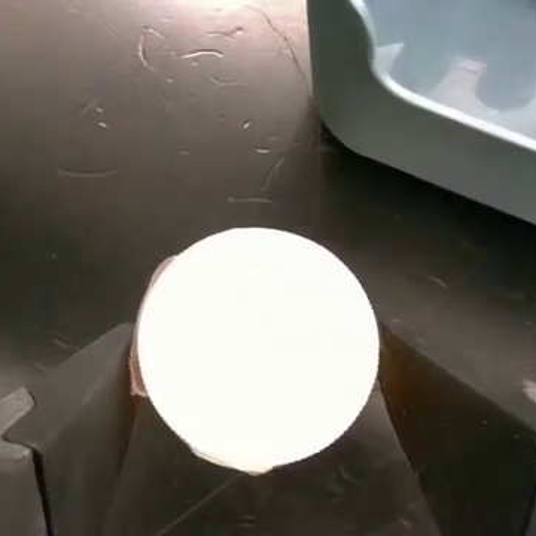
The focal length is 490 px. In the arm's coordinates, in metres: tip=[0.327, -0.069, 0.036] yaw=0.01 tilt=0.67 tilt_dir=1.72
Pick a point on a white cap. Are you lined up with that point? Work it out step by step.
White cap: at (259, 341)
Spot straight below the gripper: (268, 348)
Error right in the picture ≈ -0.001 m
Error up in the picture ≈ -0.001 m
Picture right, in the arm's axes = (cos(yaw), sin(yaw)) = (cos(0.01), sin(0.01)) = (1.000, 0.010)
Picture up, in the arm's axes = (-sin(yaw), cos(yaw)) = (-0.010, 1.000)
Move = error right · picture right + error up · picture up = -0.001 · (1.000, 0.010) + (-0.001) · (-0.010, 1.000) = (-0.001, -0.001) m
Goal = tip + move = (0.327, -0.069) + (-0.001, -0.001) = (0.326, -0.070) m
Length of the move = √((-0.001)² + (-0.001)²) = 0.001 m
Lined up (within 0.02 m)? 0.001 < 0.02, so yes
